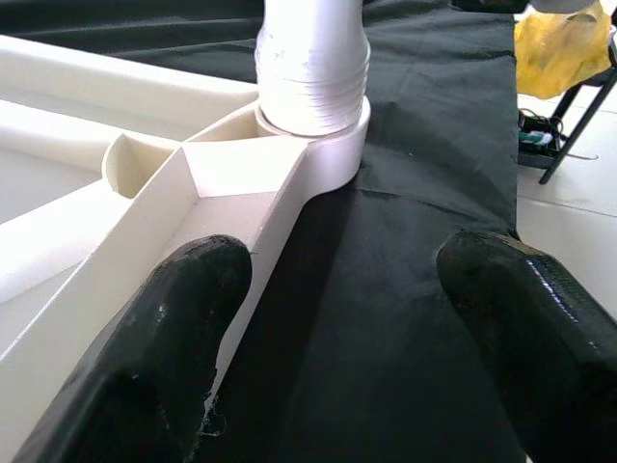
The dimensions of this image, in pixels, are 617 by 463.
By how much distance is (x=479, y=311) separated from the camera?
0.083 meters

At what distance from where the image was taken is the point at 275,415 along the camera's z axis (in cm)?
15.1

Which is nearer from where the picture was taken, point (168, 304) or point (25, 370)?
point (168, 304)

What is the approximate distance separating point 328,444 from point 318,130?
0.143 meters

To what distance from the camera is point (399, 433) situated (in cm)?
14.5

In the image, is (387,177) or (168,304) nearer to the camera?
(168,304)

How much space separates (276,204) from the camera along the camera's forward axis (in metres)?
0.177

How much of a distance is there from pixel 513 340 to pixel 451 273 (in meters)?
0.026

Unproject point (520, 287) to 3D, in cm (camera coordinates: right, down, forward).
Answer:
(3.8, 1.0, 7.0)

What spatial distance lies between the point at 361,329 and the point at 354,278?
27 mm

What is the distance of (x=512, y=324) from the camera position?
0.234 ft

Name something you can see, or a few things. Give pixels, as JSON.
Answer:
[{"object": "yellow bag", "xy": [570, 48]}]

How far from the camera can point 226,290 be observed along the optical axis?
0.275 ft

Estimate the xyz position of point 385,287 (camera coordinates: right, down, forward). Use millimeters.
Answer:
(35, 27, 185)

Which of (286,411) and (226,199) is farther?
(226,199)

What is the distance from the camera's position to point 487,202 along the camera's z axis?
21.6 cm

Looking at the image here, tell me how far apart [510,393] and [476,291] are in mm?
21

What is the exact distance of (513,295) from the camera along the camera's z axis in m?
0.071
